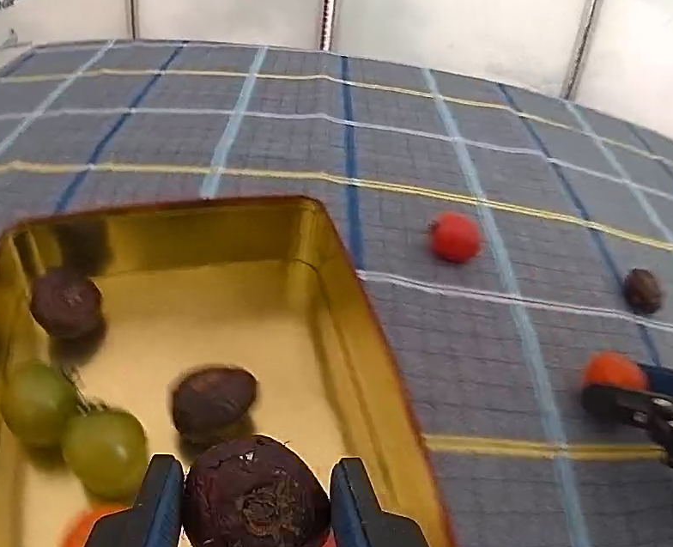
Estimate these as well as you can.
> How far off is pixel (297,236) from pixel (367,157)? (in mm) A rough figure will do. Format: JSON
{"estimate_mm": 162}
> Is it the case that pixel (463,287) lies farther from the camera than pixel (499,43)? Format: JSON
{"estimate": false}
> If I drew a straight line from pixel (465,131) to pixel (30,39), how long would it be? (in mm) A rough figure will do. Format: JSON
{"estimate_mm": 1134}
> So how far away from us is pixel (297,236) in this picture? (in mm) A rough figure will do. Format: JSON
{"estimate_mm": 303}
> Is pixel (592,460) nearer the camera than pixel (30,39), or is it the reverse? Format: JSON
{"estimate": "pixel (592,460)"}
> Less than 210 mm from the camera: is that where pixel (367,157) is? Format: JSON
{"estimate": false}
